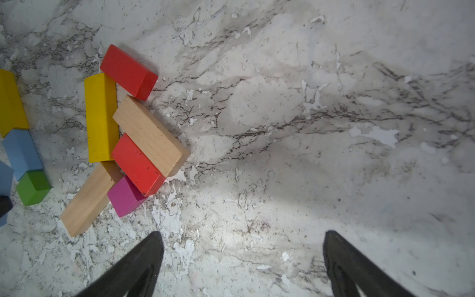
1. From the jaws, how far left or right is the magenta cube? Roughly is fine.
Left 12 cm.
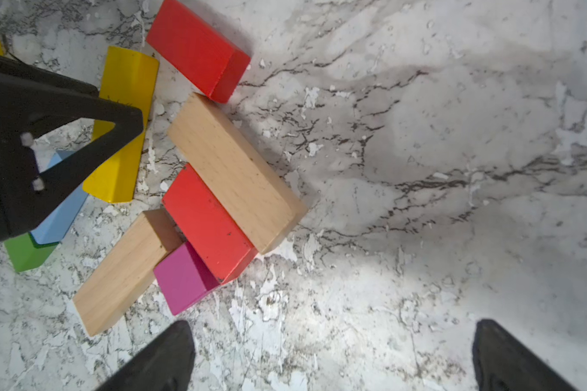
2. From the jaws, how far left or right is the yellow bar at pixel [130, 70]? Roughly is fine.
Left 12 cm.
